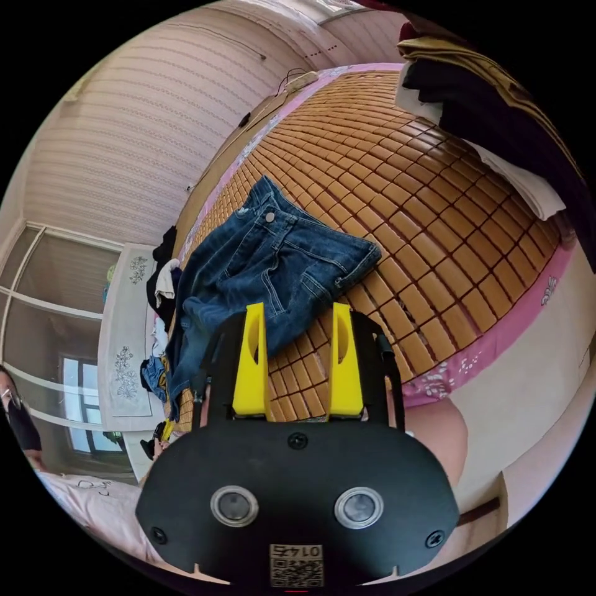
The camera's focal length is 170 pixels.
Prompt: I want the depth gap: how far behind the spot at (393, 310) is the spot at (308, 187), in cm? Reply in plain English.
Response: 11.1 cm more distance.

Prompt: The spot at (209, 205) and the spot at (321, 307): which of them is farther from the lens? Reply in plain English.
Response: The spot at (209, 205).

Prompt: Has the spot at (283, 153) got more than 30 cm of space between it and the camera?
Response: yes

